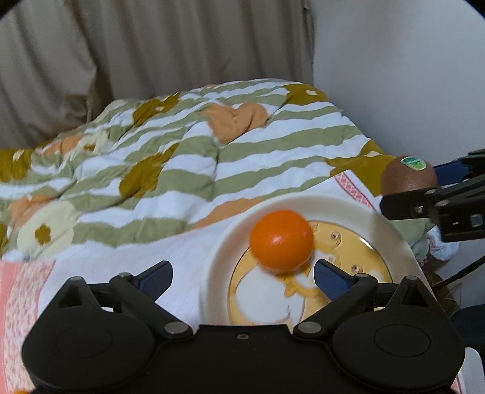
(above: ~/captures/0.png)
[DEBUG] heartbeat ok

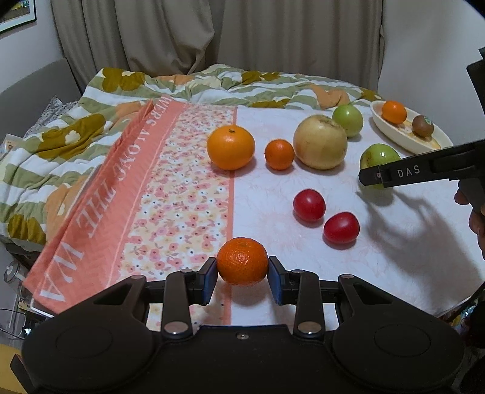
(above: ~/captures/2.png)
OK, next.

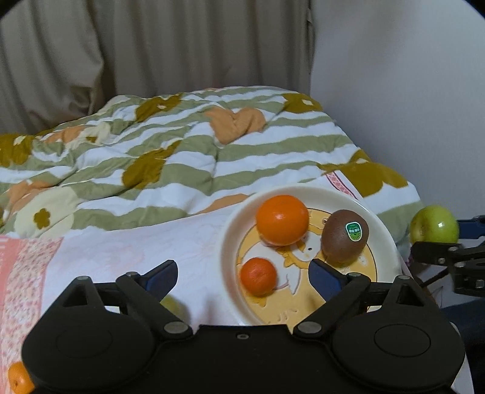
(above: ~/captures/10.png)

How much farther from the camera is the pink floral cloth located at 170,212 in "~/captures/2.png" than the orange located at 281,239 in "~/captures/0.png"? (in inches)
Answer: 1.9
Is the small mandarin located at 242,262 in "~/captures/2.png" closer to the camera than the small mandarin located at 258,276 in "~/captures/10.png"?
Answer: yes
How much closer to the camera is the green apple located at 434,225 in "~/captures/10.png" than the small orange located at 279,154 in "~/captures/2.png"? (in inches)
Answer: 4.7
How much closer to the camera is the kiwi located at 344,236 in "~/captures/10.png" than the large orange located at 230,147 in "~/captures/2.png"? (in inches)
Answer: 1.4
